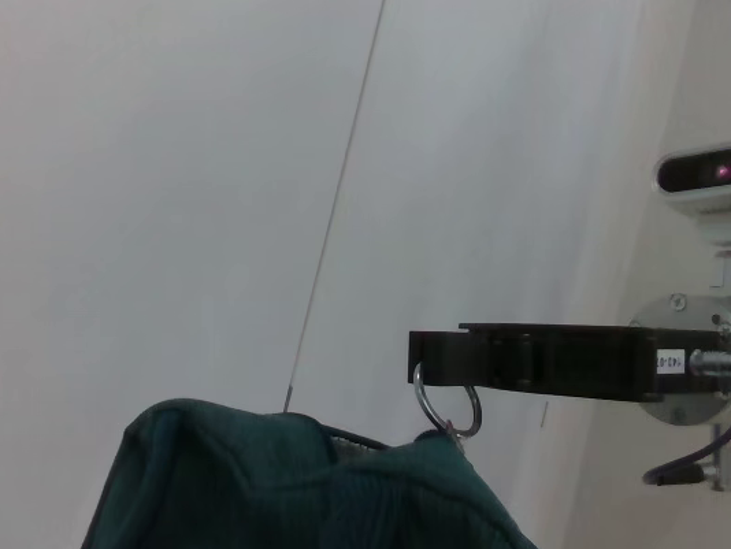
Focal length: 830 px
How much farther the spot at pixel (663,449) is than the spot at pixel (334,249) from the camera: 80.8 cm.
The spot at pixel (106,37) appears at a camera distance of 43.4 cm.
The picture puts the spot at pixel (509,253) at a depth of 99.7 cm.
Of the spot at pixel (304,59) and the spot at pixel (546,88), the more distant from the viewpoint is the spot at pixel (546,88).
The distance from the camera to the spot at pixel (181,45) is 48.0 cm.
